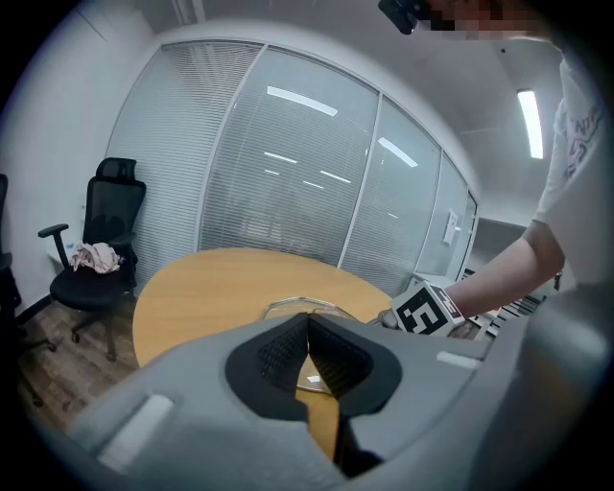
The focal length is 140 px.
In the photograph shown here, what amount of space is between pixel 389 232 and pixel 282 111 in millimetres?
1345

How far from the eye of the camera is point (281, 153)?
89.0 cm

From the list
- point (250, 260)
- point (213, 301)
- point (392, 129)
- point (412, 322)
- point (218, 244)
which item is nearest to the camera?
point (412, 322)

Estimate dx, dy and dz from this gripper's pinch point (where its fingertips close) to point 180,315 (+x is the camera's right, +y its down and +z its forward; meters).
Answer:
(-0.292, 0.110, 0.133)

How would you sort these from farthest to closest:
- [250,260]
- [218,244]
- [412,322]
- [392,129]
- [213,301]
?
[392,129]
[218,244]
[250,260]
[213,301]
[412,322]

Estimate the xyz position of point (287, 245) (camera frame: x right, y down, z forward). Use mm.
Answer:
(-147, 12, 1053)

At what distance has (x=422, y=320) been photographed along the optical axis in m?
0.134

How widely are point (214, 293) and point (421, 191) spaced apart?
190.8cm

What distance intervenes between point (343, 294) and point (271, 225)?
0.667 metres

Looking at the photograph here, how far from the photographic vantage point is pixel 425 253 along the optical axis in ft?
5.037

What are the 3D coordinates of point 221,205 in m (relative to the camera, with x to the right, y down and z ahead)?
(-0.579, -0.253, 0.873)

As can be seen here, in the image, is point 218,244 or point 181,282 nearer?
point 181,282

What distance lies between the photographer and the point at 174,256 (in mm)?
846

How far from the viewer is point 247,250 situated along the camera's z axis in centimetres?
83.2

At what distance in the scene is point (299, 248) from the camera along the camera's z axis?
3.561 feet

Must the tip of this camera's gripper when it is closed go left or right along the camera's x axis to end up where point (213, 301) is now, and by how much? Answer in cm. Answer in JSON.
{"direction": "left", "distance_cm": 25.9}

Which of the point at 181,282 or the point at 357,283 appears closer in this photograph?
the point at 181,282

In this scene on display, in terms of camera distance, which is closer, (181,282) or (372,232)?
(181,282)

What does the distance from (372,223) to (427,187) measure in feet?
3.016

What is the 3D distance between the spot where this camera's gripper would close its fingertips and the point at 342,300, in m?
0.477

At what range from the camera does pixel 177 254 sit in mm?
848

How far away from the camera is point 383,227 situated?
1.236 meters

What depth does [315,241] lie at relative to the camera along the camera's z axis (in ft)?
3.616

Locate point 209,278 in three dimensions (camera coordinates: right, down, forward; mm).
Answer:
(-330, 120, 429)

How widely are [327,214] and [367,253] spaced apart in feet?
1.759

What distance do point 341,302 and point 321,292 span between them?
0.086 m

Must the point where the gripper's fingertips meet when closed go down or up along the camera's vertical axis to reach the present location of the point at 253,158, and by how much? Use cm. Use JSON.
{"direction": "up", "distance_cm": 61.9}
